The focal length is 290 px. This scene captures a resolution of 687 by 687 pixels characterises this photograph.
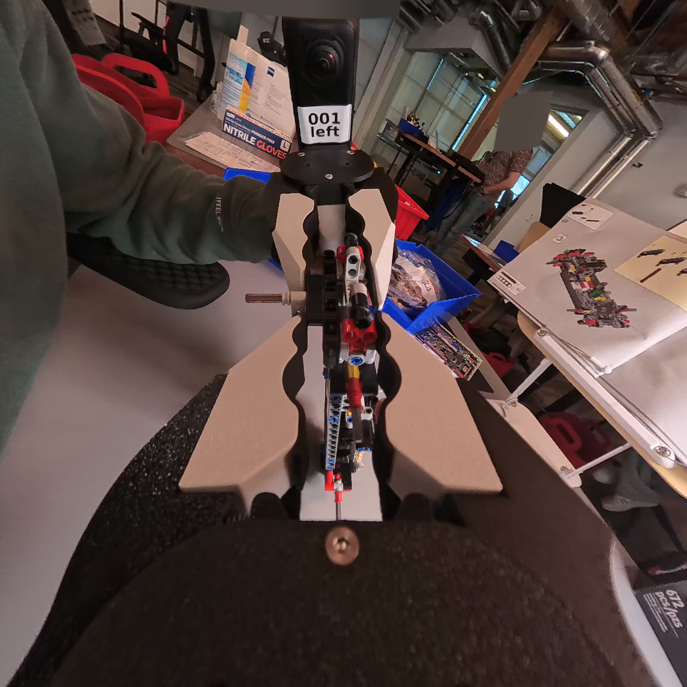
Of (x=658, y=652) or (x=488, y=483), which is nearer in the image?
(x=488, y=483)

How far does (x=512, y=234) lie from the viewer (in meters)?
4.909

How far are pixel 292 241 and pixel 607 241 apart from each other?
0.509m

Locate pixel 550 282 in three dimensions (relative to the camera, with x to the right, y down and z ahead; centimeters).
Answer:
(33.5, -9.8, 46.7)

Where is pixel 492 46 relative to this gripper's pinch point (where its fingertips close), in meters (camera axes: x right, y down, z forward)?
(2.257, -4.470, 4.202)

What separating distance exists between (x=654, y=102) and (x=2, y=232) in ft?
20.749

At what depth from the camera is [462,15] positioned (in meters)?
4.487

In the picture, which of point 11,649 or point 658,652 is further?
point 658,652

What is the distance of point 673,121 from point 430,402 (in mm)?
6081

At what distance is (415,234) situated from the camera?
3.876 meters

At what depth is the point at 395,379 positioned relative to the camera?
0.096 meters

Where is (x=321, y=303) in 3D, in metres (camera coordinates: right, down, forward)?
(-0.011, -0.020, 0.143)

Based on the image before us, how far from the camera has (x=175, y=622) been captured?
0.041m

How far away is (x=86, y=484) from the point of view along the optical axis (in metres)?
0.208

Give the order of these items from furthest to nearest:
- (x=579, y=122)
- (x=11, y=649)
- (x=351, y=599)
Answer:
(x=579, y=122) → (x=11, y=649) → (x=351, y=599)

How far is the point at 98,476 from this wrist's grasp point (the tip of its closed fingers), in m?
0.223

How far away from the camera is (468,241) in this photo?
7.269 feet

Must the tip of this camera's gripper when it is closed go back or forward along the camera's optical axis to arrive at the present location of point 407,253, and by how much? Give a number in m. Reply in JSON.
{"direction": "forward", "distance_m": 0.549}

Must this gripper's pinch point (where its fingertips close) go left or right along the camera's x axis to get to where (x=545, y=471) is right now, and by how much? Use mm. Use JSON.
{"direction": "right", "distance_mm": 46}

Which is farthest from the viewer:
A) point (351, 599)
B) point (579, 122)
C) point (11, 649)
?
point (579, 122)

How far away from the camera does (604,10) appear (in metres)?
2.928

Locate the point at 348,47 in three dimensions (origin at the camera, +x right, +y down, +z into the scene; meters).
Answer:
(0.003, -0.177, 0.172)

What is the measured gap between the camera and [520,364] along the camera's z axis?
7.790 feet

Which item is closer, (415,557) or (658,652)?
(415,557)

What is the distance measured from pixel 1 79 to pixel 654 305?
662 millimetres

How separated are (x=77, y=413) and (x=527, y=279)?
24.24 inches

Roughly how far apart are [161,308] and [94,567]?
36.0 cm
